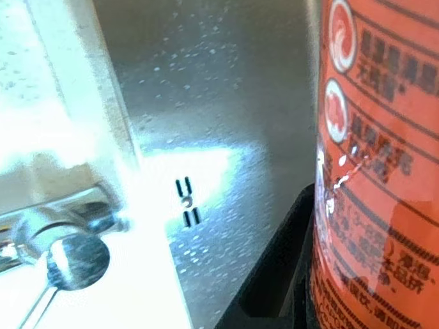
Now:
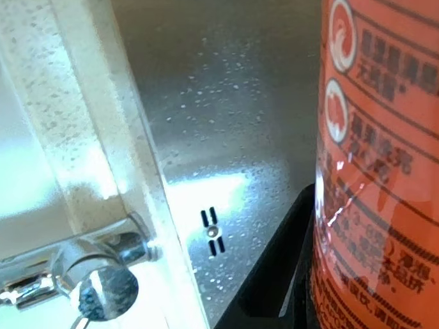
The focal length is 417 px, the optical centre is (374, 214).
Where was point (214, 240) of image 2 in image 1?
[189, 211]
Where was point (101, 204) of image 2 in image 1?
[65, 173]
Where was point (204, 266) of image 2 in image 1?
[179, 237]
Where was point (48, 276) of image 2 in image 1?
[10, 245]
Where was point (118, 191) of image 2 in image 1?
[84, 160]
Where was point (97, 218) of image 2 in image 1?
[61, 187]
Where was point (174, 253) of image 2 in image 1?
[146, 224]
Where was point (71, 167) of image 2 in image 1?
[31, 133]
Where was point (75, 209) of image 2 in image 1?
[36, 178]
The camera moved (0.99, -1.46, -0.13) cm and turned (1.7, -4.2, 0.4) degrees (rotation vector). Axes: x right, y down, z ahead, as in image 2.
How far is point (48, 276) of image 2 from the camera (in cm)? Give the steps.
In image 1: (10, 245)
Lens distortion: too large to triangulate
Estimated depth ≈ 31.4 cm
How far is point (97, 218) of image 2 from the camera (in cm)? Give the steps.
In image 1: (61, 187)
Lens distortion: small
With the camera's turn undone = (61, 187) rotated by (-1.7, 4.2, -0.4) degrees = (107, 202)
Disparity in y = 202 − 218 = -16 px
Pixels from centre = 202 − 214 = -12 px
Depth = (focal length × move down − pixels from centre × move ahead) ÷ disparity = (417 × (-1.46) − (-12) × (-0.13)) ÷ (-16) = (-608.82 − 1.56) ÷ (-16) = -610.38 ÷ (-16) = 38.1 cm
